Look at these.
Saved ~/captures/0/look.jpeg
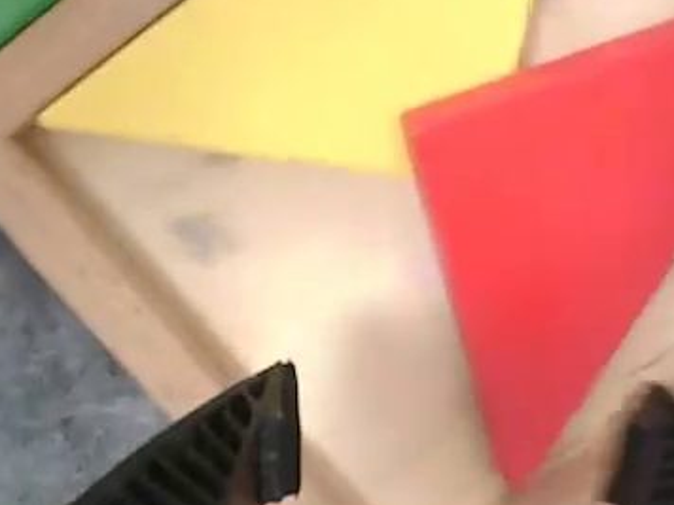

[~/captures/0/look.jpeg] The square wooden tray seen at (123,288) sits 135 mm from the camera.
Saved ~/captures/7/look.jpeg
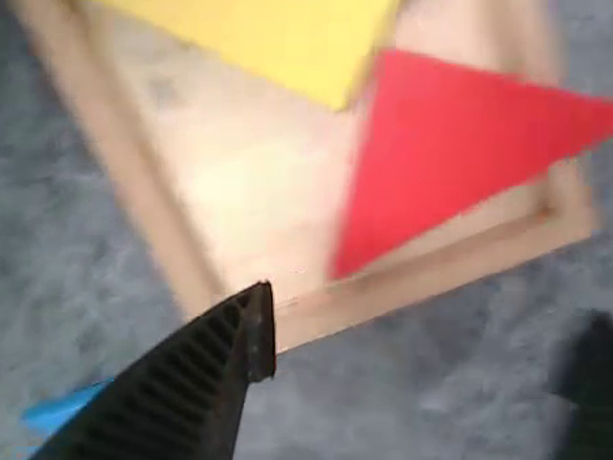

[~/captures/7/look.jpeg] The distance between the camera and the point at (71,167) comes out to 169 mm.
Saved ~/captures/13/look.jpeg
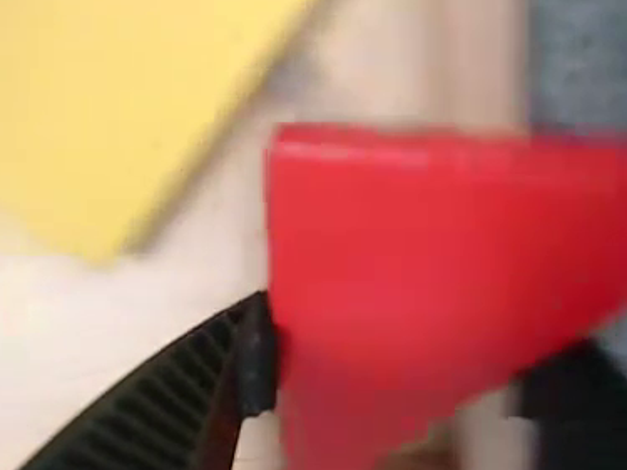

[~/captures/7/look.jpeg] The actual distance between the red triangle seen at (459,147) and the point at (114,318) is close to 114 mm.
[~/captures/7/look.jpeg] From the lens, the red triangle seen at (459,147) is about 171 mm away.
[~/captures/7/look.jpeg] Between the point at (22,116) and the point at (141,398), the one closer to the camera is the point at (141,398).
